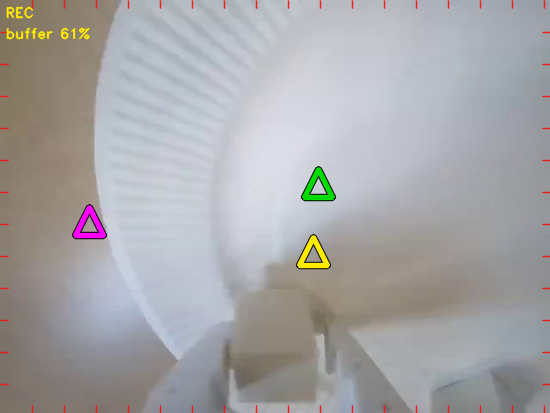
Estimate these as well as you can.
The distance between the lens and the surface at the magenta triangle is 15.7 cm.
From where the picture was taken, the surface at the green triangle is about 12.4 cm away.
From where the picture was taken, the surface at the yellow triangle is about 13.3 cm away.
